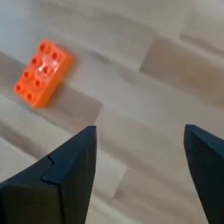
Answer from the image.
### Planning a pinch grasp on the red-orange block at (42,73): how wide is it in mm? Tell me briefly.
I'd estimate 38 millimetres.

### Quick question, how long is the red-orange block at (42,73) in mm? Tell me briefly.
Roughly 64 millimetres.

